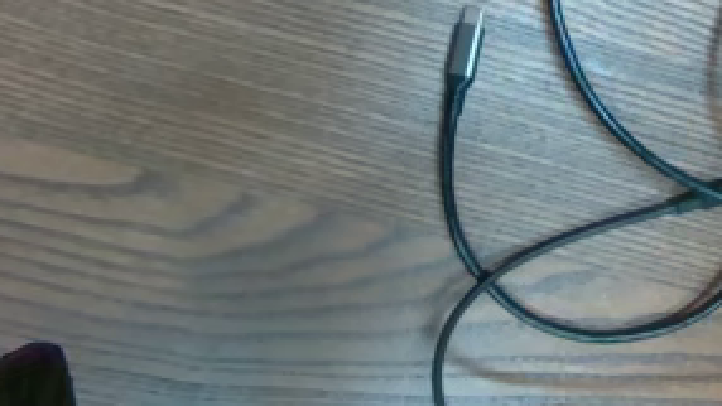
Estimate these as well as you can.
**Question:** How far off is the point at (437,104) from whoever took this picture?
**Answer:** 323 millimetres.

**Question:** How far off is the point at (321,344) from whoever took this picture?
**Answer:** 343 millimetres.

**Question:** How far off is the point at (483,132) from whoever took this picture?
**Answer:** 324 millimetres.

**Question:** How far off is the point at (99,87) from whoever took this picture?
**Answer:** 327 millimetres.

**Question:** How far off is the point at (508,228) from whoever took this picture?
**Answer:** 331 millimetres.

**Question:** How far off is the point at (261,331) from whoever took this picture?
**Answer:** 343 millimetres.

